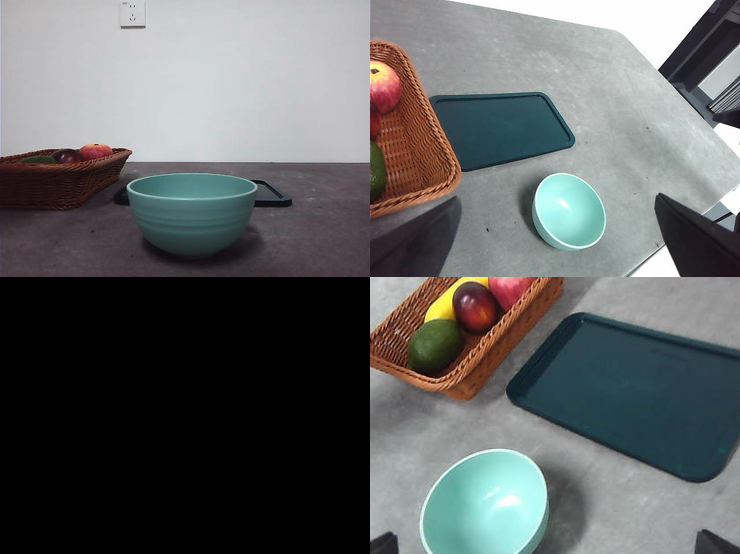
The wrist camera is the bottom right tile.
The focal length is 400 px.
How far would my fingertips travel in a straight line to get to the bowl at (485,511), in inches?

around 11.6 inches

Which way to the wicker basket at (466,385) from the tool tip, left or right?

left

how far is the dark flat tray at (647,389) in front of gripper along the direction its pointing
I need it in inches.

around 13.2 inches

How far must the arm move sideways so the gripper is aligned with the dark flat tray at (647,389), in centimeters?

11.2 centimeters to the right

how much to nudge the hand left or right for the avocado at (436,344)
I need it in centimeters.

14.0 centimeters to the left

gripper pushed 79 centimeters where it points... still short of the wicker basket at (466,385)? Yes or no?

no

